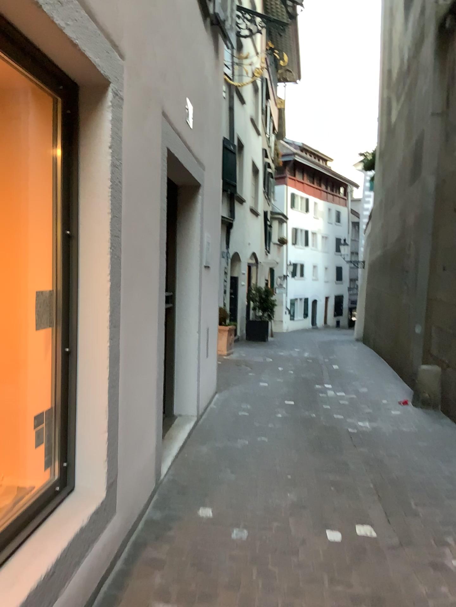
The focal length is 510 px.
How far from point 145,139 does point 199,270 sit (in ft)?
7.27

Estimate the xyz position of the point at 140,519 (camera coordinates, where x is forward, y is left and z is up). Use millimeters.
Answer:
(2586, 445, -1140)

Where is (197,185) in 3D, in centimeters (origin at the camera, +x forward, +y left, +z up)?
(445, 26, 99)

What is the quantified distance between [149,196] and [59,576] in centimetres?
166

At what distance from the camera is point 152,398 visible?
2537 mm

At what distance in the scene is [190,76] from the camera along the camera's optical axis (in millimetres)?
3846

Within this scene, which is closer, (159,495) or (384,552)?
(384,552)

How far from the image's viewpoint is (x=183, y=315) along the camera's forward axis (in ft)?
14.9

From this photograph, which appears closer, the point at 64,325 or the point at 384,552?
the point at 64,325

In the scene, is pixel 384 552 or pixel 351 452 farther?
pixel 351 452

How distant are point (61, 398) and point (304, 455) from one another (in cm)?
220

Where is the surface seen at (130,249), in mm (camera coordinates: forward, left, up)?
(2363, 451, 224)

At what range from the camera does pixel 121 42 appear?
2.18 m

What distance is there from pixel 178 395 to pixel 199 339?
1.91 feet

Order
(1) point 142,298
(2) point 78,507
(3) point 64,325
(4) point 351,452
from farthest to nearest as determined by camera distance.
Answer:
(4) point 351,452 → (1) point 142,298 → (3) point 64,325 → (2) point 78,507

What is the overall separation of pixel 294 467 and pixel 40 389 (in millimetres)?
2047

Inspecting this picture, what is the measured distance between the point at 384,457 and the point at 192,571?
2.05 metres

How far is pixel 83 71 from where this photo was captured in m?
1.91

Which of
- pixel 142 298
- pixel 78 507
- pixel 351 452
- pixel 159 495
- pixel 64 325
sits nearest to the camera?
pixel 78 507

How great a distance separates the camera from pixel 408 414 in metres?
4.93

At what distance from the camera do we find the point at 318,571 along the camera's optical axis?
2279mm

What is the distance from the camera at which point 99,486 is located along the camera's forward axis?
2.13 meters

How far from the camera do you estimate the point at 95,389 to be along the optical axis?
2166 millimetres
